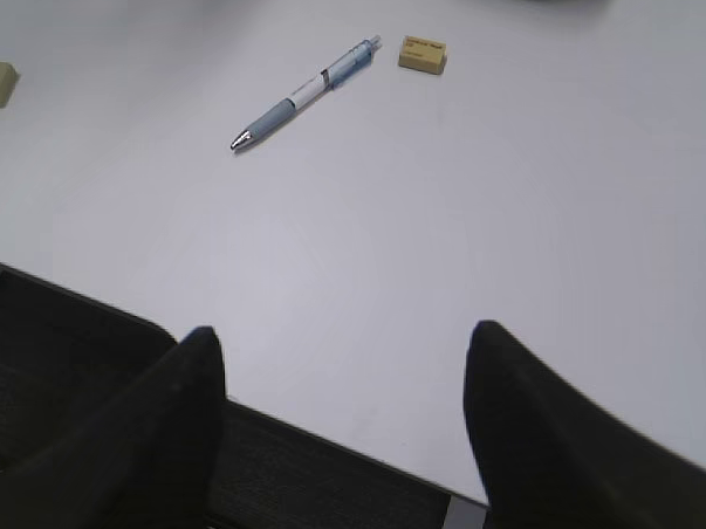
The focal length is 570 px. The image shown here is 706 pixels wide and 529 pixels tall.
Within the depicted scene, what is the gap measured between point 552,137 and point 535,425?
353mm

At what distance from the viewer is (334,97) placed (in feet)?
1.356

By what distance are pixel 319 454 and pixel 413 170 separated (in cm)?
72.1

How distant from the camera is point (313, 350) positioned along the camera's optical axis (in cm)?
33.2

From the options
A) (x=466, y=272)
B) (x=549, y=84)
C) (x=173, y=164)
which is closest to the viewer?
(x=466, y=272)

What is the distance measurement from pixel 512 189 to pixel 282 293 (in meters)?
0.167

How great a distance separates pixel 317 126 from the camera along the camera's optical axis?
0.401 meters

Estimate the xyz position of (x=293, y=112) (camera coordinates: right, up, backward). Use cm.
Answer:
(-4.2, 10.7, -40.1)

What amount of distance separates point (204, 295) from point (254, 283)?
3.0 centimetres

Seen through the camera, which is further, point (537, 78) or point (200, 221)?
point (537, 78)

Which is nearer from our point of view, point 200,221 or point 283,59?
point 200,221

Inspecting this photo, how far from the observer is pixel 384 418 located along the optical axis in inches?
12.49

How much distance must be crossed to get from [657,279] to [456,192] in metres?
0.134

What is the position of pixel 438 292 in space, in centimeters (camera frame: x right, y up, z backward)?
(5.2, -1.7, -34.9)

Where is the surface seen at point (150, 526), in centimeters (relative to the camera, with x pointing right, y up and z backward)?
(-2.8, -3.6, -8.0)

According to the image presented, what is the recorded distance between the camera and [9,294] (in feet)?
3.574

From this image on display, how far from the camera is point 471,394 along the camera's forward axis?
11.8 cm

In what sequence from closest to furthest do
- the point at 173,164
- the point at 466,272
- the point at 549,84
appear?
1. the point at 466,272
2. the point at 173,164
3. the point at 549,84

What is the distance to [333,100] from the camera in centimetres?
41.2

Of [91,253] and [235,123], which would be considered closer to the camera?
[91,253]

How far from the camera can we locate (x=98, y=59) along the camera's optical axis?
0.425m

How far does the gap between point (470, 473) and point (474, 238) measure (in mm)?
141

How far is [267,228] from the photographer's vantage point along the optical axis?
366 mm
